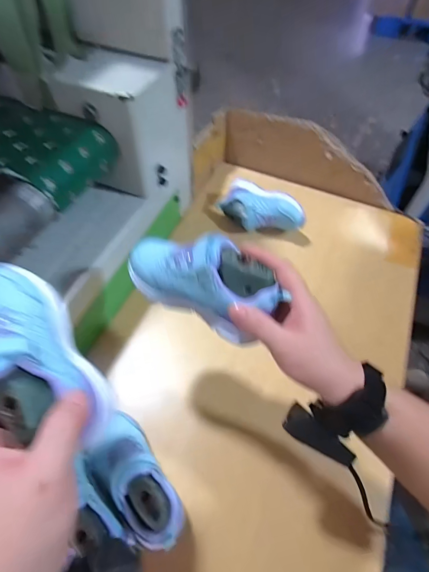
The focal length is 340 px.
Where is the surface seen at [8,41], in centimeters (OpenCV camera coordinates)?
(-25.5, -30.2, 41.8)

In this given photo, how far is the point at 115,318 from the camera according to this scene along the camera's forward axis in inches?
22.38

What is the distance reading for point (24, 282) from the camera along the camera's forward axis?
285 mm

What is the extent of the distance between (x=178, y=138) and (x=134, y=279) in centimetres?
31.9

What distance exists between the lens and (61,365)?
0.252 m

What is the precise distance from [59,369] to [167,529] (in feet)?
0.781

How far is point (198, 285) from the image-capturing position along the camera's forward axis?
332 mm

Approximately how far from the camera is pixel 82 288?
464mm

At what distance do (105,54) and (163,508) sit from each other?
592 mm

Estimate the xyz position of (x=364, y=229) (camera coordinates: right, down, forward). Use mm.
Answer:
(313, -117, 704)

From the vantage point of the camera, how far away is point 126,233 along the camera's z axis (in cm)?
51.7

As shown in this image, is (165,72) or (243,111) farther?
(243,111)

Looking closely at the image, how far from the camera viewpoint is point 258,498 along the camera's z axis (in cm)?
42.6

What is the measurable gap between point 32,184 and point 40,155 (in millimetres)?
51

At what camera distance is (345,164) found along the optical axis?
28.08 inches

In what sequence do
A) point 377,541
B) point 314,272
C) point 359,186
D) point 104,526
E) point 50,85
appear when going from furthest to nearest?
point 359,186 → point 314,272 → point 50,85 → point 377,541 → point 104,526

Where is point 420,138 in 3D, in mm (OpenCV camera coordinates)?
(790, -564, 1291)

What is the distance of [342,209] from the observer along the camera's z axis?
28.73 inches

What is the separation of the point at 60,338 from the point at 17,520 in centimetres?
13.3

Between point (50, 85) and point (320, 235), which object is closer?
point (50, 85)

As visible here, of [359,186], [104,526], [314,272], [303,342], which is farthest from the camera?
[359,186]

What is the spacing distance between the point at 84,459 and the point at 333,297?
18.33 inches
